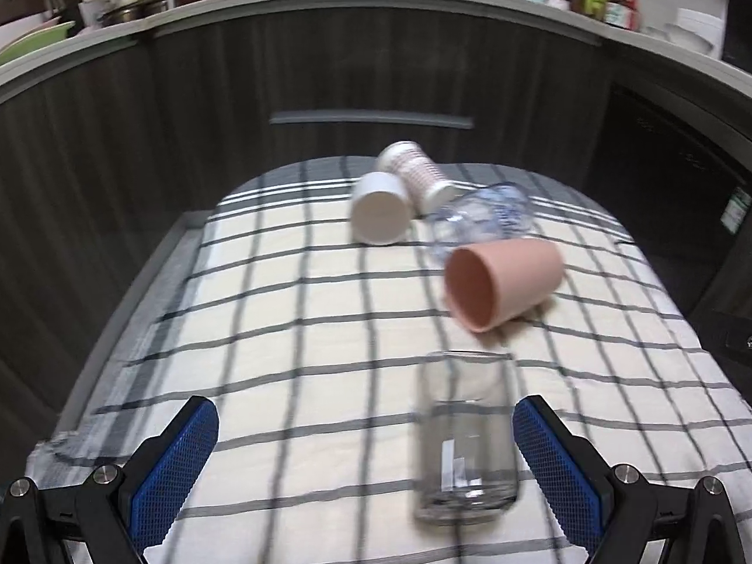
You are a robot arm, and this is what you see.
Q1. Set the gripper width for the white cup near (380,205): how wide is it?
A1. 65 millimeters

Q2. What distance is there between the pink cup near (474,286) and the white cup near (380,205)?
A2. 131 millimeters

